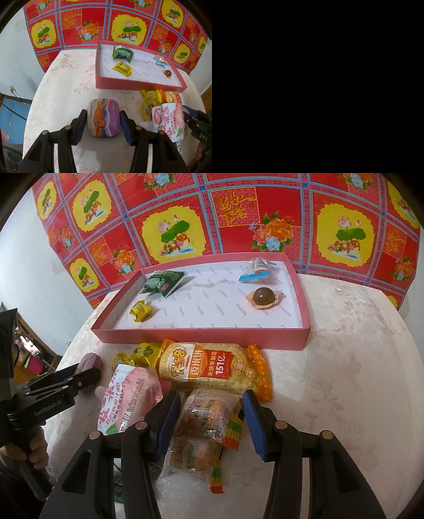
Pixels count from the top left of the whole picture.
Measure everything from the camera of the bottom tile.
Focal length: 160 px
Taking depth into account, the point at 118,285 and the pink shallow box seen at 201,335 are 328 mm apart.
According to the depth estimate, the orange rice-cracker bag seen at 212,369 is 130 mm from the camera.
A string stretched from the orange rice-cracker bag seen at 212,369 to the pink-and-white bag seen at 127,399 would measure 71 mm.
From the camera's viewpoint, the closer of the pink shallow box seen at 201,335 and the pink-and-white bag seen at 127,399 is the pink-and-white bag.
